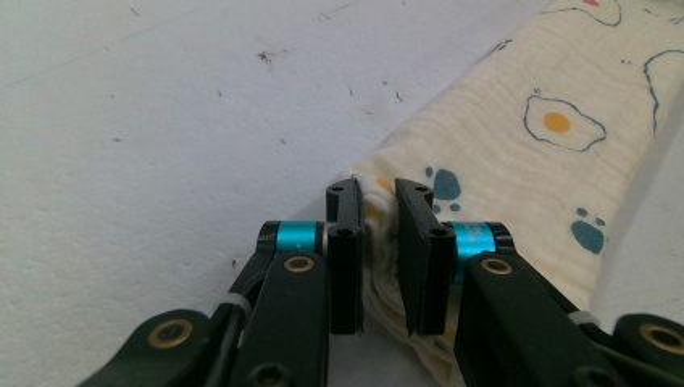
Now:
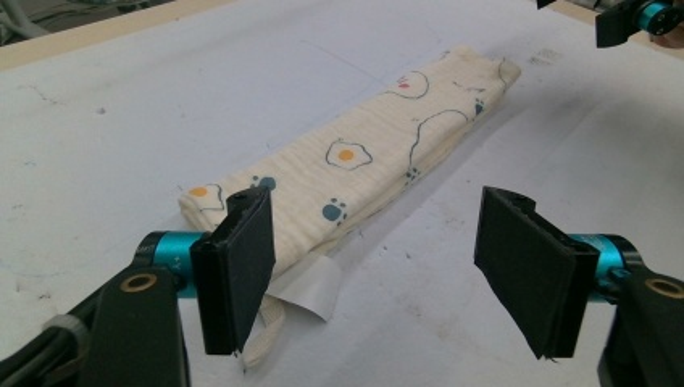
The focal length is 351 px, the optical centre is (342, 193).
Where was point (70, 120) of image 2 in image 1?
out of view
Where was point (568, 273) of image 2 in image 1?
on the gripper
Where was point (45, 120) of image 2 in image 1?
out of view
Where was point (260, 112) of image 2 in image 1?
out of view
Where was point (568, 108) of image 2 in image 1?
out of view
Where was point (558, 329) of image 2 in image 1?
on the gripper
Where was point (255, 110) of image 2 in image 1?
out of view
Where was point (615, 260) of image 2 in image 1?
on the gripper
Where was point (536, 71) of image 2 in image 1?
out of view
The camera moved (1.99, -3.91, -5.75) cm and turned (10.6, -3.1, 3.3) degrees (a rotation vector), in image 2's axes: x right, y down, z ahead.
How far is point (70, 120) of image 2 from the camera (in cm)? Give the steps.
In image 1: out of view, so can't triangulate
Depth by eye ≈ 24.9 cm
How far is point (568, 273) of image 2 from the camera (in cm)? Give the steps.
In image 1: it moves with the camera, so can't triangulate
Depth by eye ≈ 7.0 cm
